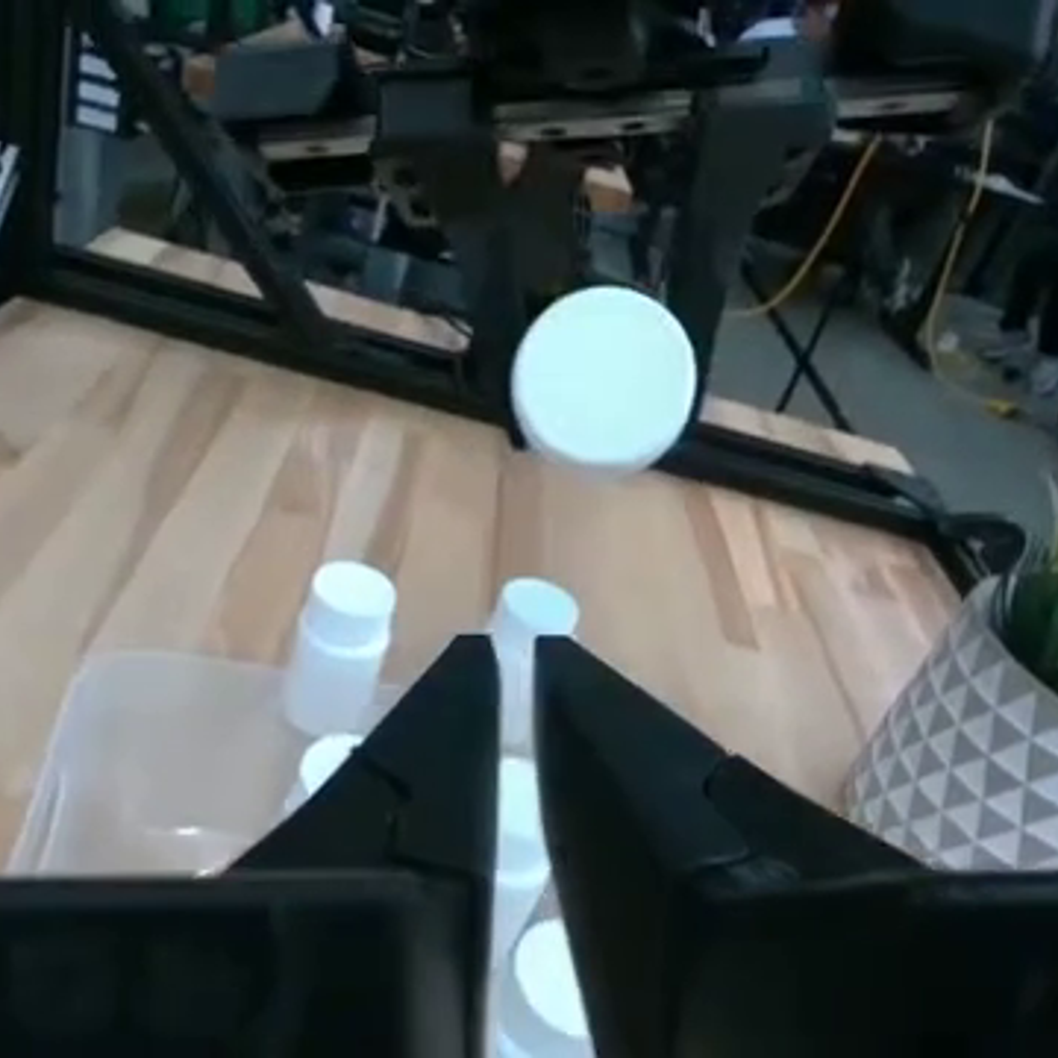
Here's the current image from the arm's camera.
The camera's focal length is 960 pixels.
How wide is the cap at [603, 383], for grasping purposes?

1.4 inches

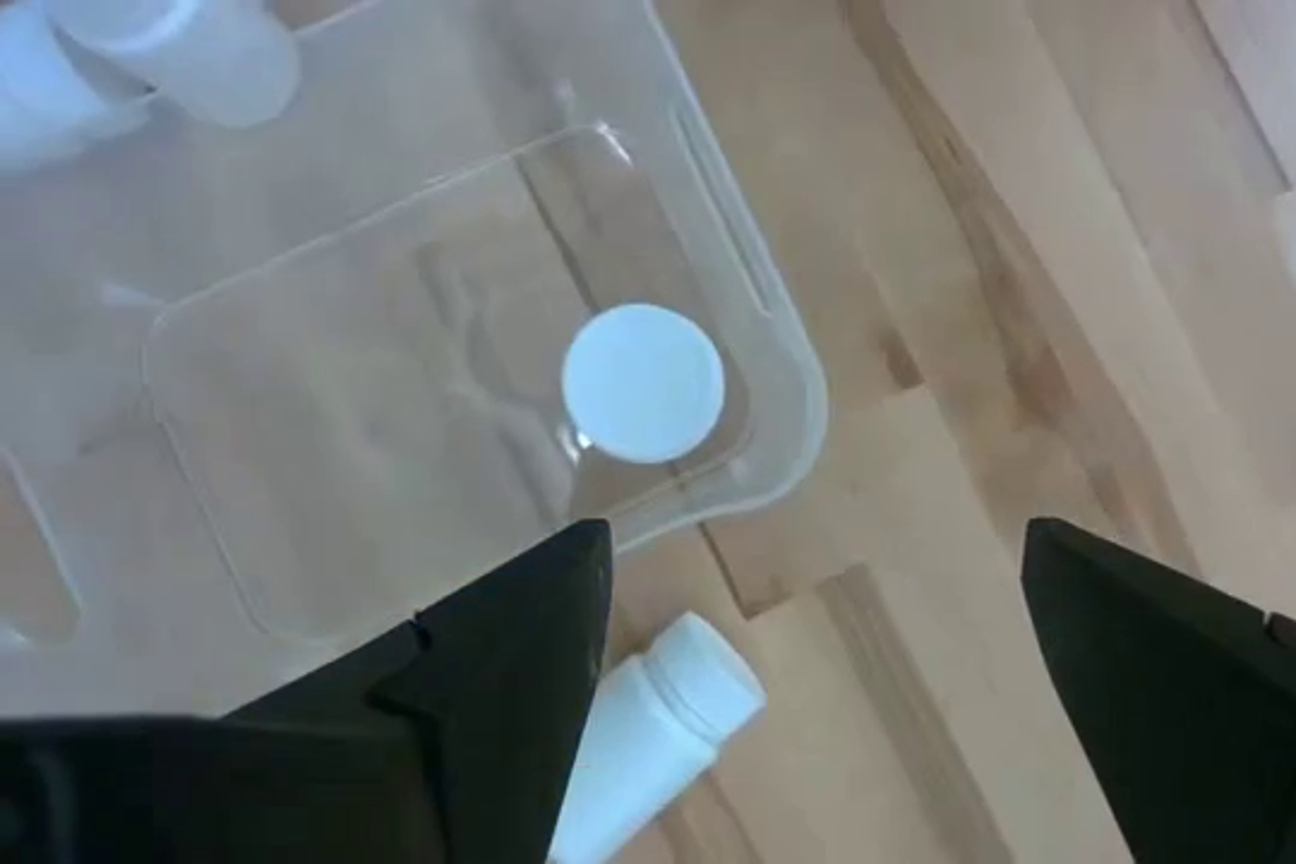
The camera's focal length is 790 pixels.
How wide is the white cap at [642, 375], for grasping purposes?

1.4 inches

